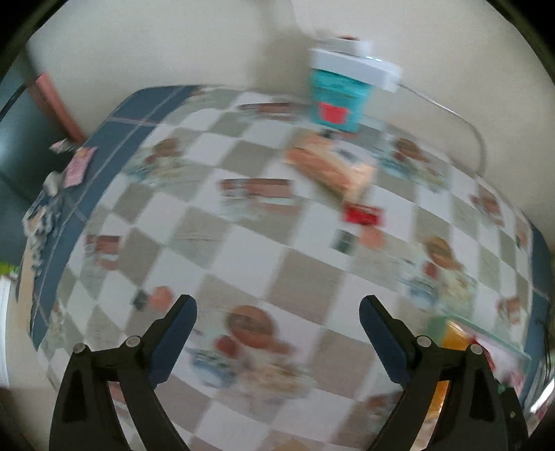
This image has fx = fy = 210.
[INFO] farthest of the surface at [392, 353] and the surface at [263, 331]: The surface at [263, 331].
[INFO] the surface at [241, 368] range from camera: 18 cm.
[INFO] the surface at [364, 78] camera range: 20 cm.
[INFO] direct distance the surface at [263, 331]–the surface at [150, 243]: 17 cm.
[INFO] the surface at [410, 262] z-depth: 21 cm.
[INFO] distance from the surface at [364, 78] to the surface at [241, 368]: 36 cm.
